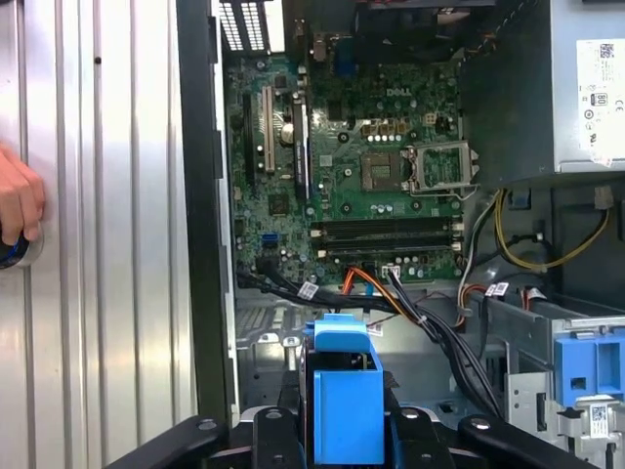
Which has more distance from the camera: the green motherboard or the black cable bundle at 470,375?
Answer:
The green motherboard
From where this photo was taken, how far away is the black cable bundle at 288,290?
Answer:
About 36.0 cm
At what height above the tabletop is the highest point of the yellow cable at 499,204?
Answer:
About 8.5 cm
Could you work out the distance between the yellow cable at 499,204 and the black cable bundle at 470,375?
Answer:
About 18.2 cm
